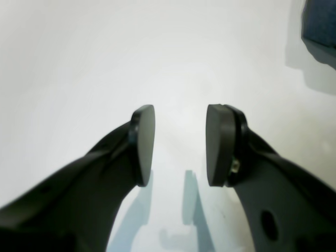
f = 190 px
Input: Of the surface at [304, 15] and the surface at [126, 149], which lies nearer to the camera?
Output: surface at [126, 149]
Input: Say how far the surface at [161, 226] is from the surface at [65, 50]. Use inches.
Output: 8.9
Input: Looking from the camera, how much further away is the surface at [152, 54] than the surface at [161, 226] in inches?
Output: 2.0
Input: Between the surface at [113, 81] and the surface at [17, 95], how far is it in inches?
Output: 4.3
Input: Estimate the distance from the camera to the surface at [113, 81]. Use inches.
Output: 8.8
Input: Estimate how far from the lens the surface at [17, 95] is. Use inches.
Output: 9.1
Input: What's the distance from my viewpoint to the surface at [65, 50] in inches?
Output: 9.5
